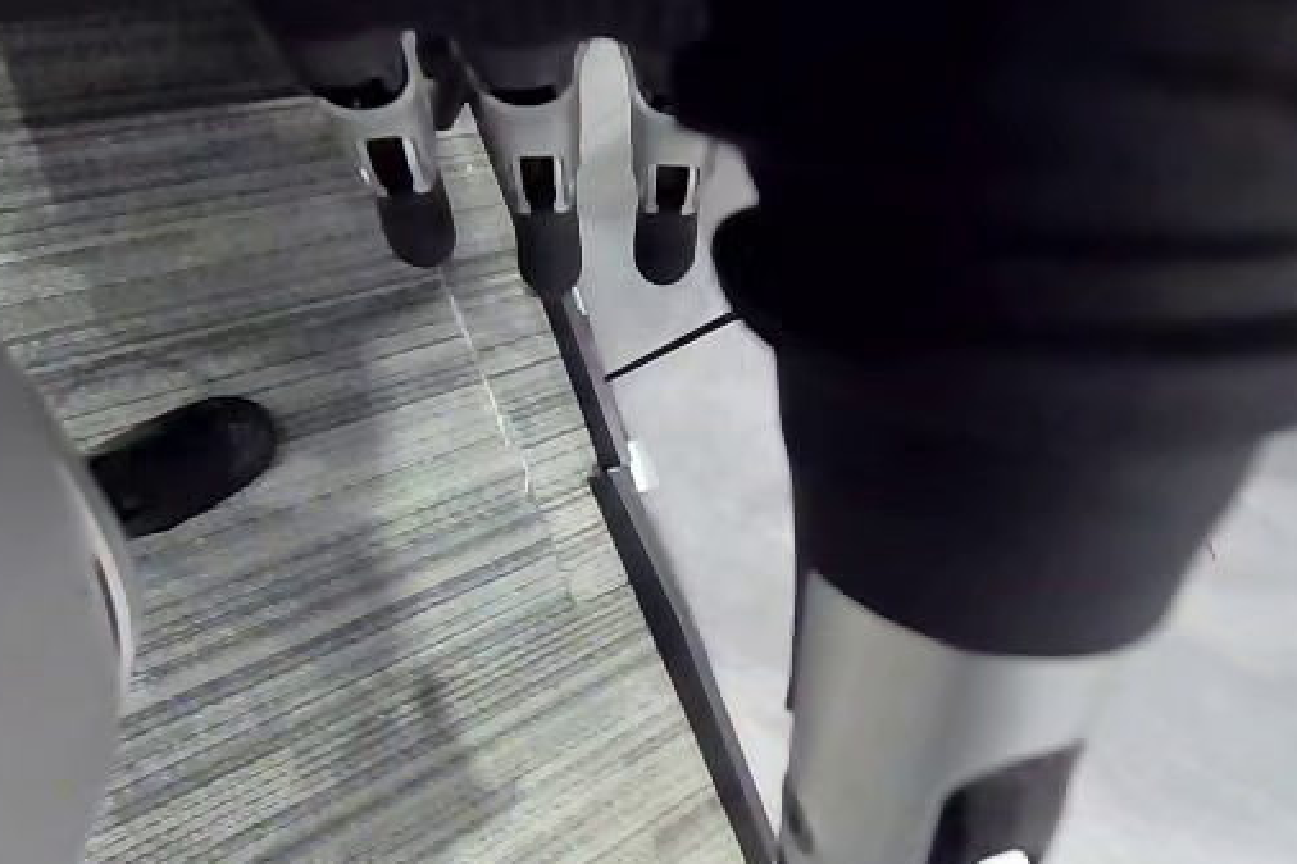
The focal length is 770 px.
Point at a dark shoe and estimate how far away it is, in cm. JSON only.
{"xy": [170, 470], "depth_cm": 50.5}
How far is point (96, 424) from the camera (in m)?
0.51
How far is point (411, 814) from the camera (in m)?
0.57
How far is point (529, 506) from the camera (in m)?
0.65
